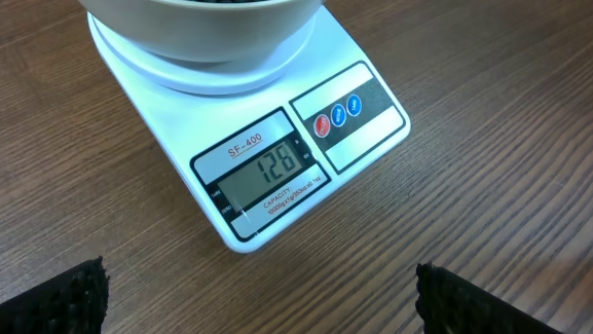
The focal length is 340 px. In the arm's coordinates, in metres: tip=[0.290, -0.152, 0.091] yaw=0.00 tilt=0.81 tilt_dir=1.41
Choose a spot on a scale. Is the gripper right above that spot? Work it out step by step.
Scale: at (272, 124)
Going straight down, the gripper lands at: (239, 281)
Gap right in the image ≈ 0.016 m
Gap up in the image ≈ 0.091 m
Image right, in the arm's axes = (cos(yaw), sin(yaw)) = (cos(0.00), sin(0.00)) = (1.000, 0.000)
Image up, in the arm's axes = (-sin(yaw), cos(yaw)) = (0.000, 1.000)
Move = gap right × image right + gap up × image up = 0.016 × (1.000, 0.000) + 0.091 × (0.000, 1.000) = (0.016, 0.091) m
New position = tip + move = (0.290, -0.152) + (0.016, 0.091) = (0.306, -0.061) m
Length of the move = √(0.016² + 0.091²) = 0.092 m
Lined up (within 0.02 m)? 0.092 ≥ 0.02, so no
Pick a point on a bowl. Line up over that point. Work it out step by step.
Bowl: at (199, 32)
Going straight down, the gripper lands at: (239, 281)
Gap right in the image ≈ -0.027 m
Gap up in the image ≈ 0.098 m
Image right, in the arm's axes = (cos(yaw), sin(yaw)) = (cos(0.00), sin(0.00)) = (1.000, 0.000)
Image up, in the arm's axes = (-sin(yaw), cos(yaw)) = (0.000, 1.000)
Move = gap right × image right + gap up × image up = -0.027 × (1.000, 0.000) + 0.098 × (0.000, 1.000) = (-0.027, 0.098) m
New position = tip + move = (0.290, -0.152) + (-0.027, 0.098) = (0.263, -0.054) m
Length of the move = √((-0.027)² + 0.098²) = 0.102 m
Lined up before the move (within 0.02 m)? 0.102 ≥ 0.02, so no
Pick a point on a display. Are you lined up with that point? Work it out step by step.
Display: at (265, 172)
Going straight down, the gripper lands at: (239, 281)
Gap right in the image ≈ 0.012 m
Gap up in the image ≈ 0.062 m
Image right, in the arm's axes = (cos(yaw), sin(yaw)) = (cos(0.00), sin(0.00)) = (1.000, 0.000)
Image up, in the arm's axes = (-sin(yaw), cos(yaw)) = (0.000, 1.000)
Move = gap right × image right + gap up × image up = 0.012 × (1.000, 0.000) + 0.062 × (0.000, 1.000) = (0.012, 0.062) m
New position = tip + move = (0.290, -0.152) + (0.012, 0.062) = (0.302, -0.090) m
Length of the move = √(0.012² + 0.062²) = 0.063 m
Lined up (within 0.02 m)? 0.063 ≥ 0.02, so no
